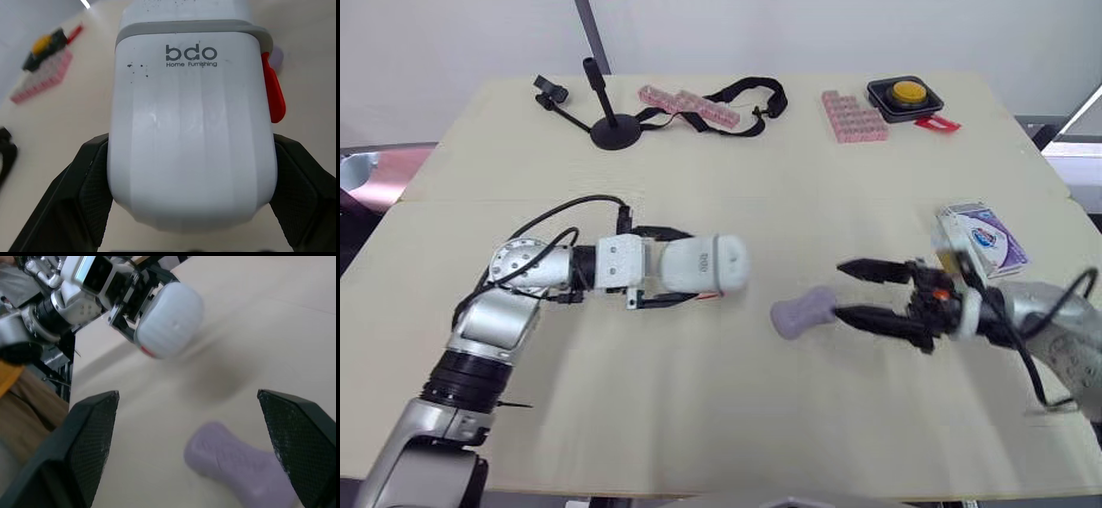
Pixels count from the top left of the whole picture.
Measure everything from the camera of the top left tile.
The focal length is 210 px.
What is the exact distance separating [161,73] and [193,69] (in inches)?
0.46

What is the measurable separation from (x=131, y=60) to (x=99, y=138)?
3.4cm

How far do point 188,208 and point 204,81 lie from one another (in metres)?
0.04

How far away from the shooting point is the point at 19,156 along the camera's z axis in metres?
0.33

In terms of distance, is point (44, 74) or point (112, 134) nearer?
point (112, 134)

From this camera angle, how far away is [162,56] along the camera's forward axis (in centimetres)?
7.9

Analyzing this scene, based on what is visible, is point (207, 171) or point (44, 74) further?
point (44, 74)

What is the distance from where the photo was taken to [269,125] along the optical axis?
7.2cm

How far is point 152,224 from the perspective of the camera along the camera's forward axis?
68mm

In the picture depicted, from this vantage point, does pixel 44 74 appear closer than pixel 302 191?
No

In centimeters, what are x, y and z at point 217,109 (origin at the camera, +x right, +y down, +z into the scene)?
(1.7, -0.5, 7.0)

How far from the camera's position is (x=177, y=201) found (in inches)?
2.49

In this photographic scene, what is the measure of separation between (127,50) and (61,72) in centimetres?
40.7

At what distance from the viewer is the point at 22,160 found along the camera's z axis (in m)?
0.32

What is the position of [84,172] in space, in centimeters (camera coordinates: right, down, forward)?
(-2.6, 1.5, 6.4)

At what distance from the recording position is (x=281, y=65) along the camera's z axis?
179 mm

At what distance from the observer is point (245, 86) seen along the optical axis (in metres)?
0.07
